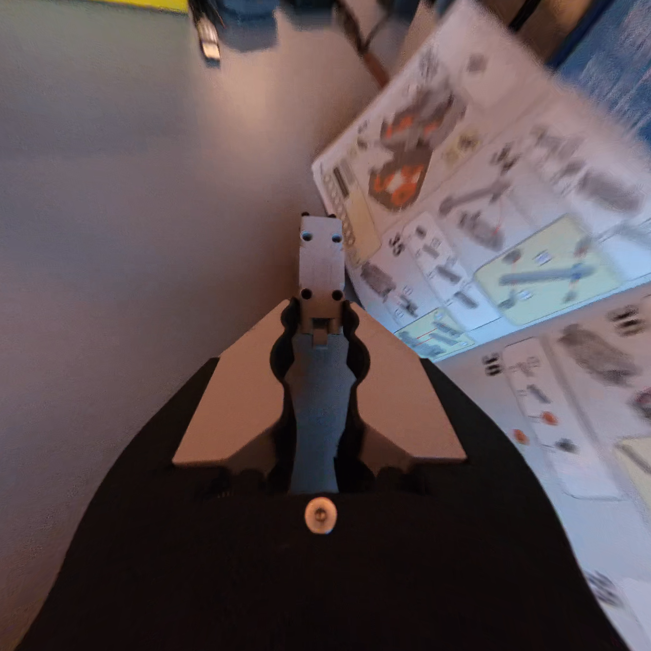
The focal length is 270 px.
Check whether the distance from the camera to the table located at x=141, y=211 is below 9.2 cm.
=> No
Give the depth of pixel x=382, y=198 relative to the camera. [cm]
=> 17.1 cm
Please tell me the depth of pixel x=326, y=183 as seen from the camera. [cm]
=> 20.9 cm
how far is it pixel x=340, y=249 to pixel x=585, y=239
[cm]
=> 10.2 cm
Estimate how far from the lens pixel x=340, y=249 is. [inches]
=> 5.9 in
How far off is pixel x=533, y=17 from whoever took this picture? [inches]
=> 106.4 in
